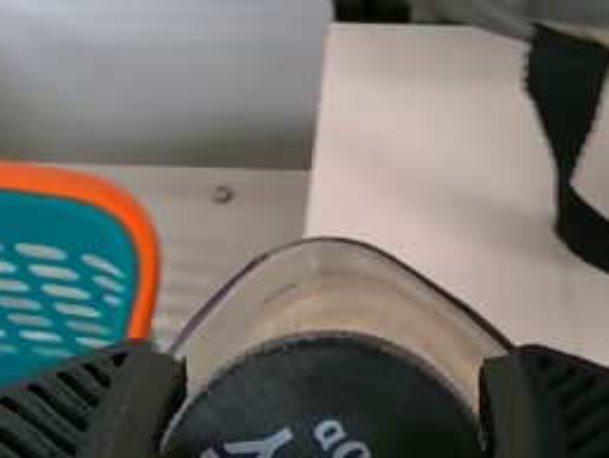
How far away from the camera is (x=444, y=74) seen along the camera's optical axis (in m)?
0.474

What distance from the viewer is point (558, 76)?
27.4 cm

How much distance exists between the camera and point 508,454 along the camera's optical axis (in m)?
0.096

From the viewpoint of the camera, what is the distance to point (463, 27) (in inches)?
19.20

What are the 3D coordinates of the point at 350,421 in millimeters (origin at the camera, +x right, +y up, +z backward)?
(5, -21, -101)

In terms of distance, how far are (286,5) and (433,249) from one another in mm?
379

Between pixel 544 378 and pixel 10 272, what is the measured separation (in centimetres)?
41.1

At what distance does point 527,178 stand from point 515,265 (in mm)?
48

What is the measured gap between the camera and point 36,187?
41.5 centimetres

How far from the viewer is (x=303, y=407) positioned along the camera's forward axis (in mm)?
101

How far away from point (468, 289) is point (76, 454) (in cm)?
33.1

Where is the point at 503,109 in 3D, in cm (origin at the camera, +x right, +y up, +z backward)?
(10.1, 6.0, -46.0)

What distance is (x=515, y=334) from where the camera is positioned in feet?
1.320

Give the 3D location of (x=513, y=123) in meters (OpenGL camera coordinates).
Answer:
(0.105, 0.052, -0.456)

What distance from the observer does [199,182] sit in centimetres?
63.5

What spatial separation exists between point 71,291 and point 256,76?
0.389 m

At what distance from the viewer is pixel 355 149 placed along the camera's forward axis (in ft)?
1.503

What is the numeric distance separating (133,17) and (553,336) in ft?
1.643
